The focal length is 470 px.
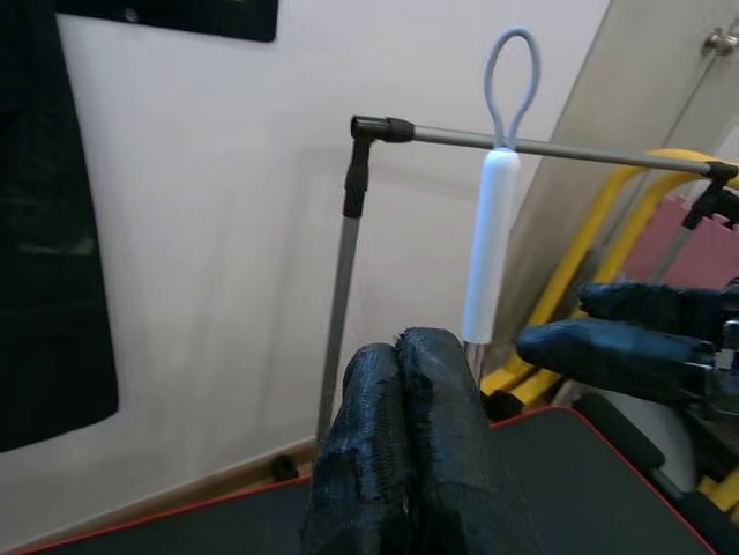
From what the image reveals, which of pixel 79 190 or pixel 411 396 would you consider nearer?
pixel 411 396

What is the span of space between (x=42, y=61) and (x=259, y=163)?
22.8cm

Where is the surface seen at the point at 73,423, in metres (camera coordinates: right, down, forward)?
(-0.347, 0.172, 0.540)

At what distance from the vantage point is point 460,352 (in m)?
0.089

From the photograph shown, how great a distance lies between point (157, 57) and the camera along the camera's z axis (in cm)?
42.3

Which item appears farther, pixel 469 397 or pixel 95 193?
pixel 95 193

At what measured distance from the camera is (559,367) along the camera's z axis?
0.598 ft

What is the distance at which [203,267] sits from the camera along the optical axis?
0.587m

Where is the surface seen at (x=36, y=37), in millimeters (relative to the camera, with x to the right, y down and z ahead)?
(-249, -176, 347)

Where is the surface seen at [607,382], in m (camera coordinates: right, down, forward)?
(0.086, 0.039, 0.170)

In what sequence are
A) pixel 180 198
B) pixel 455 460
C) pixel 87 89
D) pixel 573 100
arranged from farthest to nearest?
pixel 573 100 > pixel 180 198 > pixel 87 89 > pixel 455 460

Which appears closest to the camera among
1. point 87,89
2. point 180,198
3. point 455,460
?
point 455,460

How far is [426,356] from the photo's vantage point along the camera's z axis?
0.268 feet

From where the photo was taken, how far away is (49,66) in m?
0.361

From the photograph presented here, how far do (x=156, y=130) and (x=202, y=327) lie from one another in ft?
0.939

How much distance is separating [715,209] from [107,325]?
2.922 feet

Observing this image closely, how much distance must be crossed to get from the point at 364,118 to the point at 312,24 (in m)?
0.116

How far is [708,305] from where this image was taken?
199 millimetres

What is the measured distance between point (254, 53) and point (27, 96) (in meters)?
0.207

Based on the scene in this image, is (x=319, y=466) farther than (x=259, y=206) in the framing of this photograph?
No

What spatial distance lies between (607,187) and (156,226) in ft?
2.618

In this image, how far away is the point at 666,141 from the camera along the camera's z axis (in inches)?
43.31

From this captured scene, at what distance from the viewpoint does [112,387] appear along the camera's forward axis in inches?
21.74
